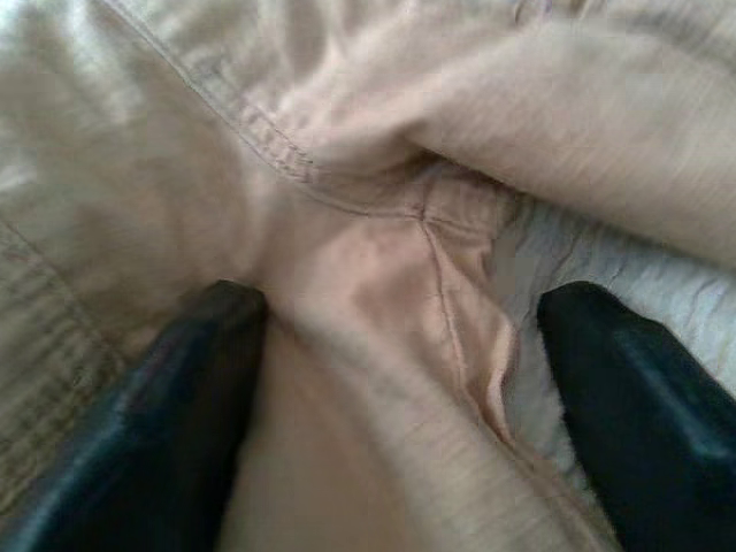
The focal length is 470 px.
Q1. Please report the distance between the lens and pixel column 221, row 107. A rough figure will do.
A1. Approx. 10 cm

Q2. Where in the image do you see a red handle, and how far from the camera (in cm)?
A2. No red handle in view, so I can't say.

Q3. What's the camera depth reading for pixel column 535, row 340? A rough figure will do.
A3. Approx. 9 cm

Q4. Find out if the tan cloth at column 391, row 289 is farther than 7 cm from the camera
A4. Yes

